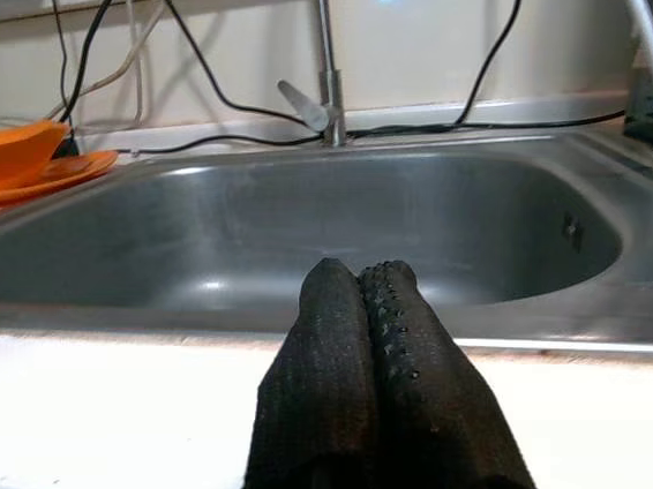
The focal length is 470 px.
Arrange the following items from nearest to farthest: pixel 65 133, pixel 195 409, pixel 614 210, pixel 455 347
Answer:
pixel 455 347 → pixel 195 409 → pixel 614 210 → pixel 65 133

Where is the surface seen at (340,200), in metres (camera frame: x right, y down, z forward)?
(0.017, -0.052, 0.543)

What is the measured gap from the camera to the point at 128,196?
0.55 m

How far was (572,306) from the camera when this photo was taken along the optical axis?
0.17 meters

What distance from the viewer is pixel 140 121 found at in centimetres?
68.4

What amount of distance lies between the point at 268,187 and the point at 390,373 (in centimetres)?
50.8

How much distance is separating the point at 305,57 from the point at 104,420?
0.54 m

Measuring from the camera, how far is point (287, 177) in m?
0.55

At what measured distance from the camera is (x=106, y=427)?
144 millimetres

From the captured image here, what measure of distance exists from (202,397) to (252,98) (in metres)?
0.55

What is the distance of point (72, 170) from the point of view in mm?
549

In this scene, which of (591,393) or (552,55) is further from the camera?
(552,55)

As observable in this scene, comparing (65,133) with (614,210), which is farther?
(65,133)

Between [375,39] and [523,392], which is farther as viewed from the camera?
[375,39]

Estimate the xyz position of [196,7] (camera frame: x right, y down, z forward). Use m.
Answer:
(-0.167, -0.305, 0.596)

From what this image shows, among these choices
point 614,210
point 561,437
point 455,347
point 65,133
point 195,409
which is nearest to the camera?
point 455,347

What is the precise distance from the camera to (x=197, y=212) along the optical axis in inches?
22.87

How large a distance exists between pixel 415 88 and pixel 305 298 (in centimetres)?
55.1

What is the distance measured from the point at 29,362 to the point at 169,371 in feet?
0.21

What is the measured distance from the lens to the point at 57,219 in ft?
1.54

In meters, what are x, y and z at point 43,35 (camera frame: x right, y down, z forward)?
(-0.400, -0.296, 0.653)

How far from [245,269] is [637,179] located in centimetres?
43.1

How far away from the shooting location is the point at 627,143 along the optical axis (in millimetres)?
427
